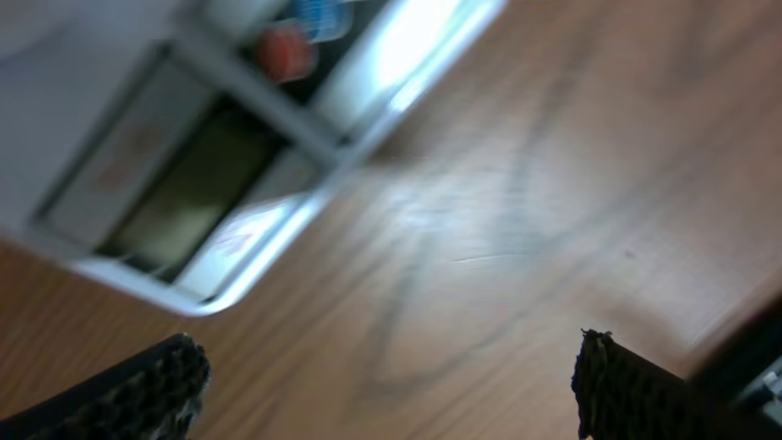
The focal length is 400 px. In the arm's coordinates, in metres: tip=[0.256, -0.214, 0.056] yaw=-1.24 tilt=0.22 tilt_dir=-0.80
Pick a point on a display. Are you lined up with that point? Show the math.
Display: pixel (183, 183)
Going straight down, the gripper lands at: (357, 246)
Error right in the image ≈ -0.053 m
Error up in the image ≈ 0.034 m
Image right, in the arm's axes = (cos(yaw), sin(yaw)) = (cos(-1.24), sin(-1.24)) = (0.325, -0.946)
Image up, in the arm's axes = (-sin(yaw), cos(yaw)) = (0.946, 0.325)
Move = error right × image right + error up × image up = -0.053 × (0.325, -0.946) + 0.034 × (0.946, 0.325) = (0.015, 0.061) m
Target = tip + move = (0.256, -0.214) + (0.015, 0.061) = (0.271, -0.153) m
Length of the move = √(0.015² + 0.061²) = 0.063 m
Lined up (within 0.02 m)? 0.063 ≥ 0.02, so no
